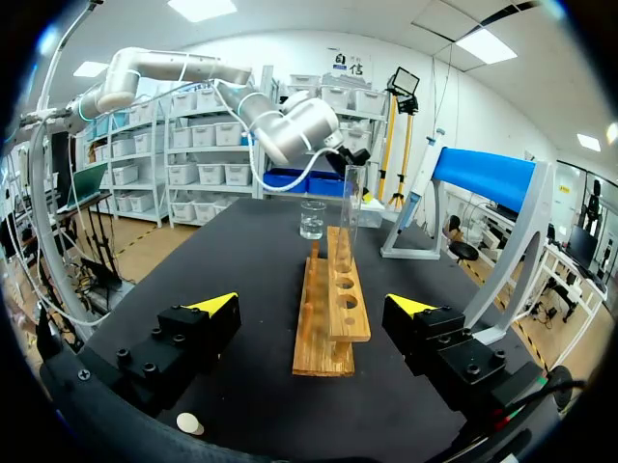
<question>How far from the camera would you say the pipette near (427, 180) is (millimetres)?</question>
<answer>341 millimetres</answer>
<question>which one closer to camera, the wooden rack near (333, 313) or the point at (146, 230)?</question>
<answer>the wooden rack near (333, 313)</answer>
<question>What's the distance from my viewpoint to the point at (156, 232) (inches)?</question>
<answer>76.3 inches</answer>
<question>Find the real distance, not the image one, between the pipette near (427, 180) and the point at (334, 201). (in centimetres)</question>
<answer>194.9 centimetres</answer>
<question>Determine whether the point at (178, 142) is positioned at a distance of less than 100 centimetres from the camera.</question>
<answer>nope</answer>
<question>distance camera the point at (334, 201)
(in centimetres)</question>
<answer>228.0 centimetres</answer>
